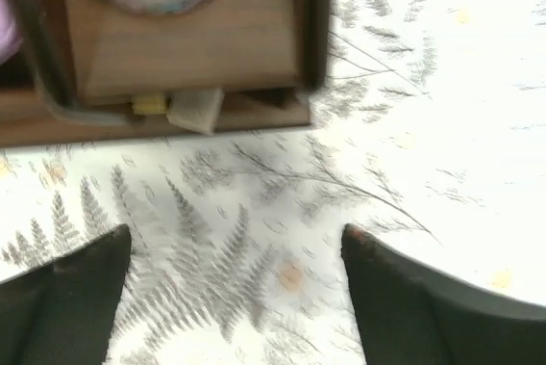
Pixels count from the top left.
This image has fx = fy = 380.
- the wooden organiser near (x=259, y=38) L-R distance from jaws: right 0.7 cm
- fingertips to the wooden organiser near (x=259, y=38) along approach axis: 2.3 cm
